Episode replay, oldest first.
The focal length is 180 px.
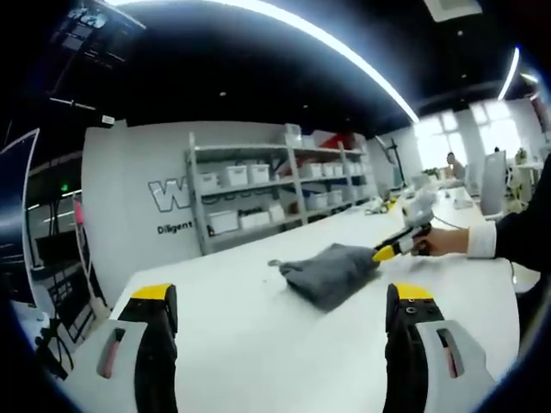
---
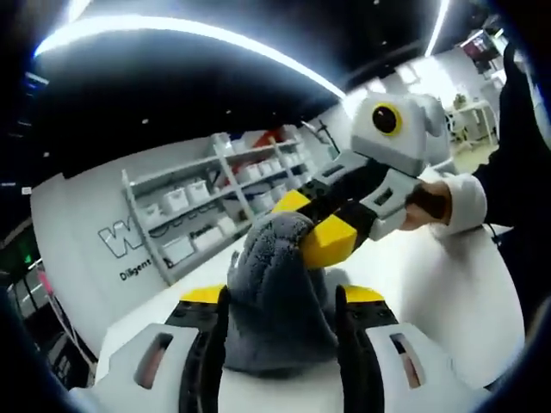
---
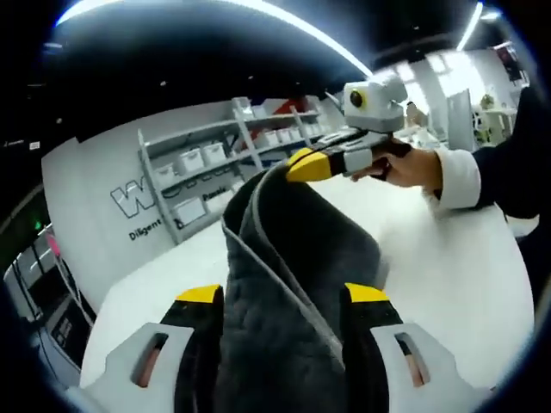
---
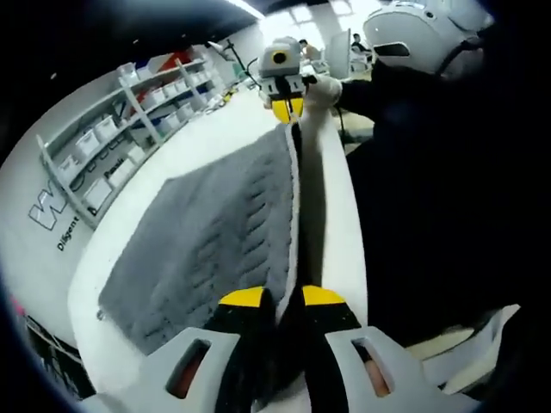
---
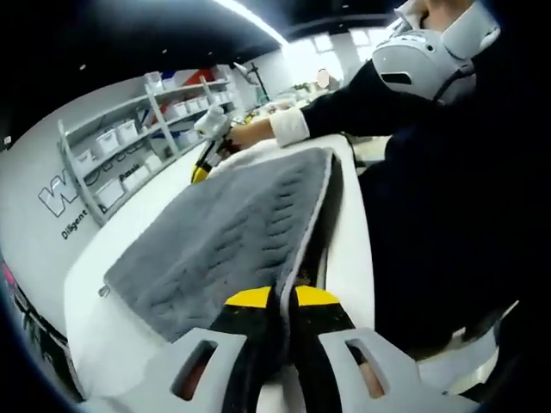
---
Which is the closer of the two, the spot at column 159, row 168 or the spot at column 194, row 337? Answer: the spot at column 194, row 337
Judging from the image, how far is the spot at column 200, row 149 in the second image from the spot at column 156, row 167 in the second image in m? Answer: 1.0 meters
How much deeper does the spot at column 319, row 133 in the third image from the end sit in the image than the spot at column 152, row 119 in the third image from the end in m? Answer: 1.9 meters
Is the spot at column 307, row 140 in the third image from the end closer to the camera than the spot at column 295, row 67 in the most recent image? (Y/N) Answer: Y
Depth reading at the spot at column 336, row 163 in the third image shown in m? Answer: 0.2 meters
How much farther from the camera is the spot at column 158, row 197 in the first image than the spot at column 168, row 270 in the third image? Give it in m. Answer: 1.6 meters
